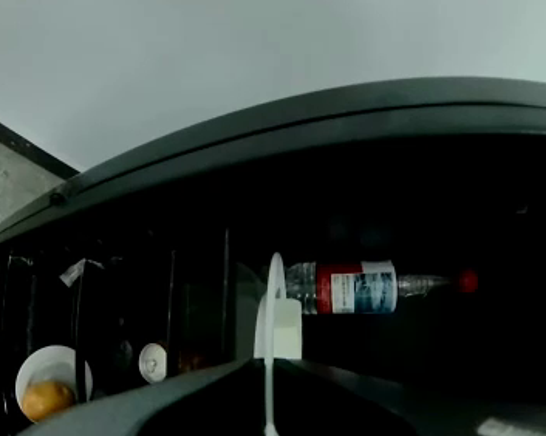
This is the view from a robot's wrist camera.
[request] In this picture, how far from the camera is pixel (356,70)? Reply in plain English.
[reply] Looks like 341mm.
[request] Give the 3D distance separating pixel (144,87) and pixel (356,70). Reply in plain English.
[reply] About 352mm.
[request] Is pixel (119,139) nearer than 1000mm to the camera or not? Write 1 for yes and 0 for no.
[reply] 1
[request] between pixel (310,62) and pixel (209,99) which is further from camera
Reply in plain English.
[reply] It's pixel (209,99).
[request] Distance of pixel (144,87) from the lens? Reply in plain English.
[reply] Around 356mm.
